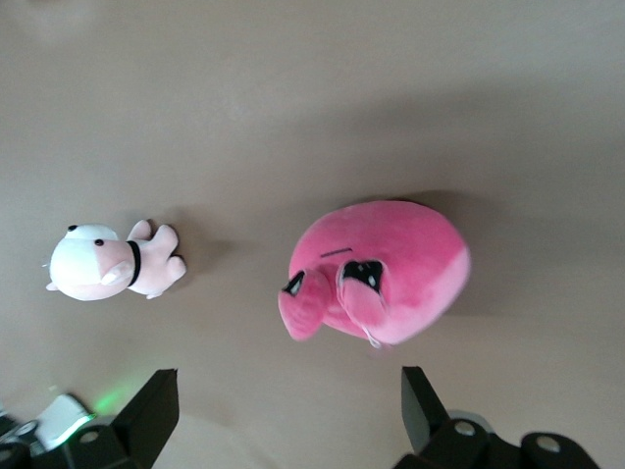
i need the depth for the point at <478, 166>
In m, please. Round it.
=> Approximately 0.39 m
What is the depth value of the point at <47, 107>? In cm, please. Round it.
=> Approximately 67 cm
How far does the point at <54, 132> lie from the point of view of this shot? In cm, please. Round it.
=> Approximately 69 cm
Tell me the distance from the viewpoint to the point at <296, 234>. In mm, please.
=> Approximately 525 mm
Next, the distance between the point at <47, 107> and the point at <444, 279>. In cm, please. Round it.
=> Approximately 72 cm
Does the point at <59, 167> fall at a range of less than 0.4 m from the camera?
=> No
